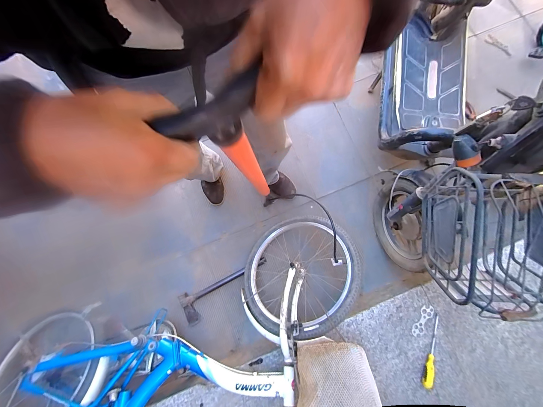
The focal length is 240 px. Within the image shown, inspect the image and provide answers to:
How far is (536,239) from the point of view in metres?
0.555

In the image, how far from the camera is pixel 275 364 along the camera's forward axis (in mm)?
830

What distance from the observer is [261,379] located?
0.750 meters

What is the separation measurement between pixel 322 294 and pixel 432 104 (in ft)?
2.582

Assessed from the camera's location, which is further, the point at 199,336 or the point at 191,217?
the point at 191,217

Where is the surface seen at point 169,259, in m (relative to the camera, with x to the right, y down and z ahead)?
(-0.485, 0.265, 1.128)

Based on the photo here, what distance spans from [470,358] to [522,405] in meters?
0.170

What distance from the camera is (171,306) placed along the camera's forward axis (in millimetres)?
1039

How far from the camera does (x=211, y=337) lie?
1.017 metres

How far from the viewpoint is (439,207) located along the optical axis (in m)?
0.599

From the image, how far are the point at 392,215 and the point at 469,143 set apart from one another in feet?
1.260

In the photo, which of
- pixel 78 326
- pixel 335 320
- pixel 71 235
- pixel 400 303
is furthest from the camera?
pixel 71 235

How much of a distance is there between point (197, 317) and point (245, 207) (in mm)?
527

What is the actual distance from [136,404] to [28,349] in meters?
0.487

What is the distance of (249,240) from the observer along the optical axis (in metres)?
1.110

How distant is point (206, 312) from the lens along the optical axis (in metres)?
1.050

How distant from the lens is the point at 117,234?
1.158 m

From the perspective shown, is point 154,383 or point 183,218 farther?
point 183,218

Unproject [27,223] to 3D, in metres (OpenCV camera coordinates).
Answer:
(-1.117, 0.092, 1.083)

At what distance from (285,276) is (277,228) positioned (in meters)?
0.229

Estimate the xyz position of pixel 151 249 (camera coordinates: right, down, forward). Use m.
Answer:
(-0.580, 0.222, 1.148)

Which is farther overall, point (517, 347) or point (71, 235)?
point (71, 235)

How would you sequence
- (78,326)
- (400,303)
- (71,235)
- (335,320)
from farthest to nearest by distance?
(71,235) > (78,326) > (400,303) > (335,320)
